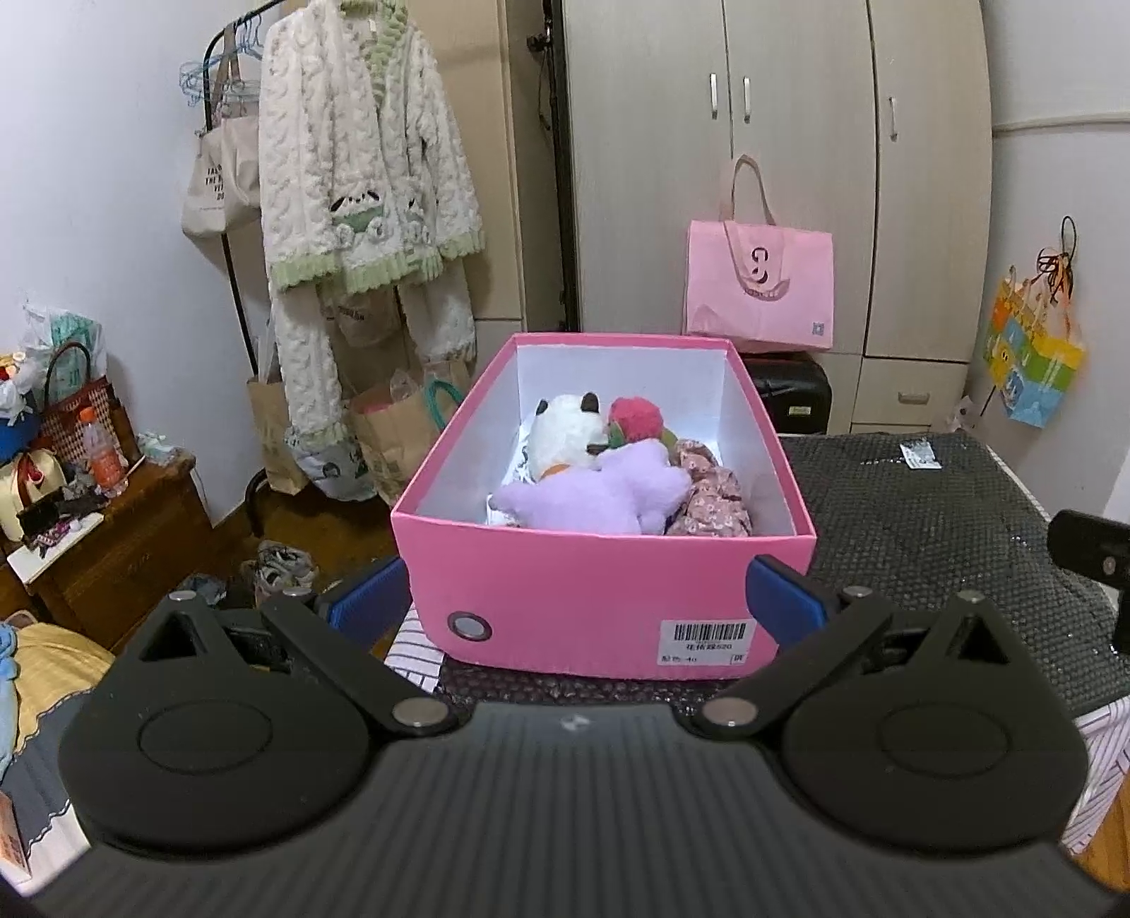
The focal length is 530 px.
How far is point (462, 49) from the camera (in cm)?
102.2
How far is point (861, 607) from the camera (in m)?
0.08
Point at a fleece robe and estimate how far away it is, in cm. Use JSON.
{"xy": [361, 163], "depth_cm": 84.3}
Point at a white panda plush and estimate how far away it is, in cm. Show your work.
Location: (566, 431)
Edges: (525, 444), (605, 423)
Apparent size = sqrt((605 - 525)^2 + (444 - 423)^2) = 83 px
Real size ≈ 6.7 cm
Depth = focal length * real size / apparent size = 530 * 6.7 / 83 = 42.8 cm
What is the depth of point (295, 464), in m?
1.33
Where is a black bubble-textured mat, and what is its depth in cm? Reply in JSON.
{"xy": [919, 509], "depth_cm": 39.2}
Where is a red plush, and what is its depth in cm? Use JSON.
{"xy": [636, 417], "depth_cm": 40.5}
